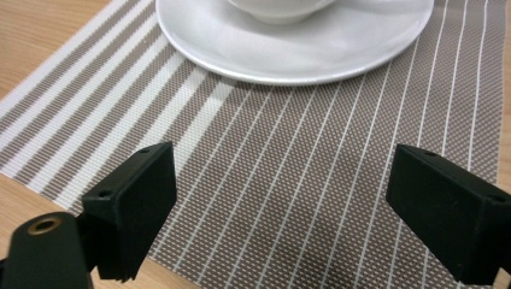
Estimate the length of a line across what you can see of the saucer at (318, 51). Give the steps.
Physical size ≈ 15.0 cm
Edges: (171, 42), (411, 42)
Apparent size = 411 - 171 = 240 px
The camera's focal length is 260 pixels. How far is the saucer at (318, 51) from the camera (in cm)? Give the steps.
Distance from the camera = focal length × physical size / apparent size = 260 × 15.0 / 240 = 16.2 cm
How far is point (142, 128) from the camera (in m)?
0.16
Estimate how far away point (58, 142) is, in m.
0.16
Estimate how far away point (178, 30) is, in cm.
18.5
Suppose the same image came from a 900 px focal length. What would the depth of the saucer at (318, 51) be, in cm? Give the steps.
Distance from the camera = focal length × physical size / apparent size = 900 × 15.0 / 240 = 56.2 cm
